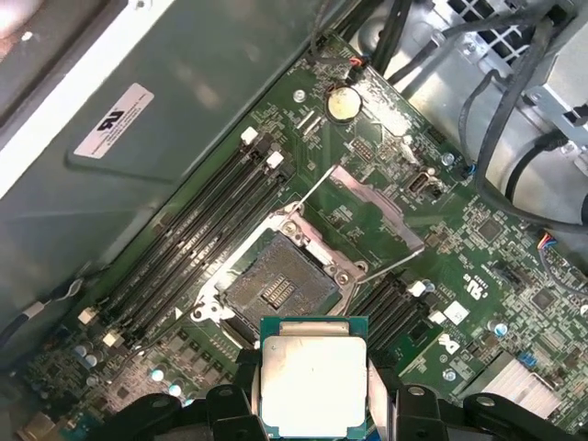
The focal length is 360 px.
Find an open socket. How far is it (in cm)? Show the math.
Position in the image: (276, 283)
Edges: (238, 334), (312, 256)
Span in pixels = √((312 − 238)² + (334 − 256)²) = 108 px
True span ≈ 7.1 cm
Depth = focal length × true span / span in pixels = 360 × 7.1 / 108 = 23.7 cm
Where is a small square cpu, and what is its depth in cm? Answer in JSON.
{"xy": [312, 392], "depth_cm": 14.3}
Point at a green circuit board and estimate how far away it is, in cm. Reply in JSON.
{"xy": [514, 266], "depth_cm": 23.5}
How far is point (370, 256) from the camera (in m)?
0.235
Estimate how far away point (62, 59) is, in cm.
8.1
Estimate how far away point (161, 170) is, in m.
0.188
